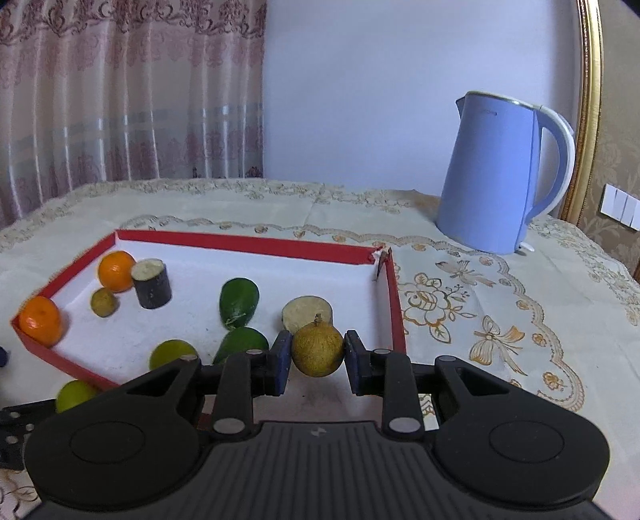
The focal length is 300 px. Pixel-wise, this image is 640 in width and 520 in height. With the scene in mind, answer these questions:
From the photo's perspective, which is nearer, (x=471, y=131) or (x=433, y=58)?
(x=471, y=131)

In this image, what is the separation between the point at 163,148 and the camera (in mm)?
884

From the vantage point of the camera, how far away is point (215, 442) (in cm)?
5.1

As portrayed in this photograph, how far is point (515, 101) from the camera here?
290 millimetres

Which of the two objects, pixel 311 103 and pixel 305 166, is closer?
pixel 311 103

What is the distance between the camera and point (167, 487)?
3.5 cm

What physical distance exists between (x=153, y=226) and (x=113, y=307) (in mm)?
212

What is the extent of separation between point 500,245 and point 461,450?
41.5 cm

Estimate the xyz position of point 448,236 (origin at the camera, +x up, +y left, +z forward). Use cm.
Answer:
(4.6, -19.6, 42.0)

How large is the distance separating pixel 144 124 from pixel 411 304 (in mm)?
1010

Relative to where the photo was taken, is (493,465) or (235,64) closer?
(493,465)

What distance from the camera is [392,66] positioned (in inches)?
33.24

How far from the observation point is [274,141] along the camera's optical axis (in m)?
1.23

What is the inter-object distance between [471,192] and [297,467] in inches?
16.58

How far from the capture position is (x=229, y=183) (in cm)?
57.8

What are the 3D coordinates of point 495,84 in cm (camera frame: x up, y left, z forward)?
(57.9, -56.3, 69.4)

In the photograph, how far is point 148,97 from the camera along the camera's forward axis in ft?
2.49

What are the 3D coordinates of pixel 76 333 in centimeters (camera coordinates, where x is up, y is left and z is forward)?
(-5.9, 21.5, 19.6)

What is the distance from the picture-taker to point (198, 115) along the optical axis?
100.1 cm

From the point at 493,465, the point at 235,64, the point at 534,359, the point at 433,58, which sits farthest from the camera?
the point at 235,64

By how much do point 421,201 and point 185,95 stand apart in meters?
0.91

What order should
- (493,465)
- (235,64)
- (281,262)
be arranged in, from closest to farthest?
(493,465) < (281,262) < (235,64)

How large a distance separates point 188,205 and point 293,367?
1.249 feet
